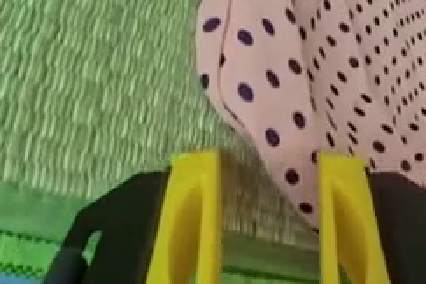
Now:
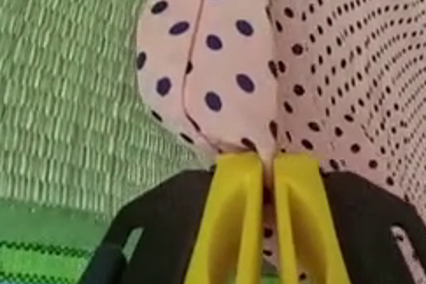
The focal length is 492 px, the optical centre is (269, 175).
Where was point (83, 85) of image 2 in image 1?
[172, 95]
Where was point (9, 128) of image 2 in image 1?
[106, 136]
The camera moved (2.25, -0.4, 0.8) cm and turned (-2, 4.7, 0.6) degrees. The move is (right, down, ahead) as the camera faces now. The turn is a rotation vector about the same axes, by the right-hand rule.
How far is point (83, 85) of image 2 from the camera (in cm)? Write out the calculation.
In image 1: (172, 95)
Lens distortion: too large to triangulate
Depth ≈ 22.4 cm
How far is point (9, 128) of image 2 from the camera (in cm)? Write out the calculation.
In image 1: (106, 136)
Lens distortion: too large to triangulate
Depth ≈ 19.0 cm
